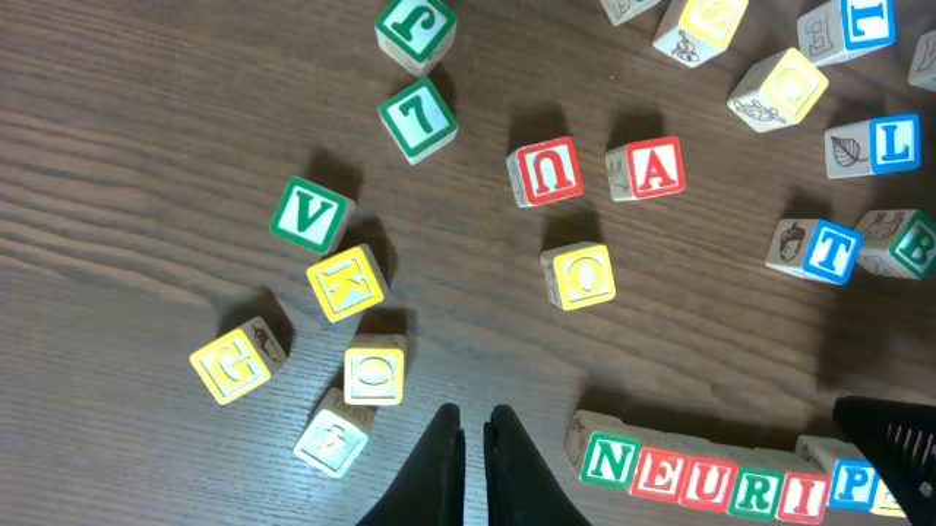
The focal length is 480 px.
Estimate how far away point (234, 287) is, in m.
0.261
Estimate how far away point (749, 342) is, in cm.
29.5
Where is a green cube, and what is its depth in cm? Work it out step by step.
Pixel: (313, 212)
Endpoints: (282, 203), (343, 230)
Apparent span = sqrt((343 - 282)**2 + (230 - 203)**2) = 67 px
Physical span ~ 3.2 cm
Distance from the camera = focal length * physical span / apparent span = 480 * 3.2 / 67 = 22.9 cm
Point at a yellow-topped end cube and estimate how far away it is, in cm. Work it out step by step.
Pixel: (576, 263)
Endpoints: (571, 246), (586, 306)
Apparent span = sqrt((586 - 571)**2 + (306 - 246)**2) = 62 px
Physical span ~ 3.2 cm
Distance from the camera = focal length * physical span / apparent span = 480 * 3.2 / 62 = 24.8 cm
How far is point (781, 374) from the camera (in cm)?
29.9
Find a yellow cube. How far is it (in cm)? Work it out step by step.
Pixel: (345, 278)
Endpoints: (316, 297), (379, 269)
Apparent span = sqrt((379 - 316)**2 + (297 - 269)**2) = 69 px
Physical span ~ 3.4 cm
Distance from the camera = focal length * physical span / apparent span = 480 * 3.4 / 69 = 23.7 cm
